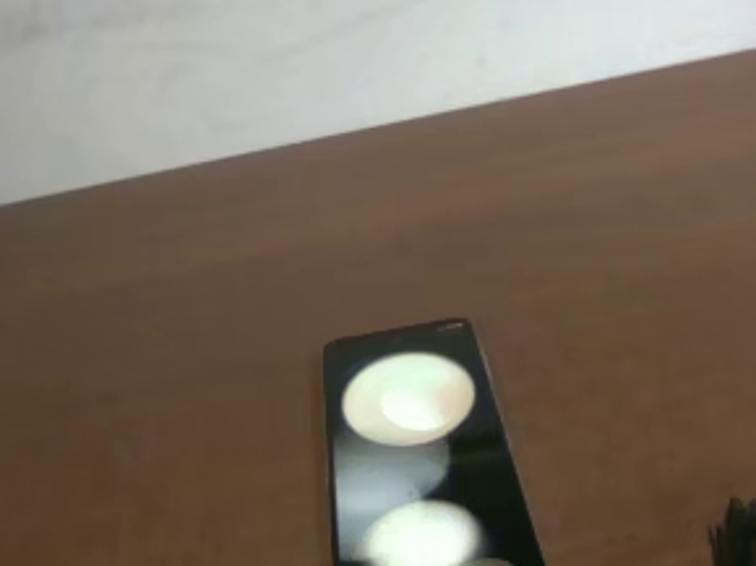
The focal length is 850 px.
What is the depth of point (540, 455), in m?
0.33
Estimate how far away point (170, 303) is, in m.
0.47
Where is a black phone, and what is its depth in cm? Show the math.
Pixel: (434, 491)
Endpoints: (330, 507), (518, 478)
Size in pixels = sqrt((518 - 330)^2 + (507 - 478)^2) = 190 px
Actual size: about 7.1 cm
Depth = focal length * actual size / size in pixels = 850 * 7.1 / 190 = 31.8 cm
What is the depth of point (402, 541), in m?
0.30
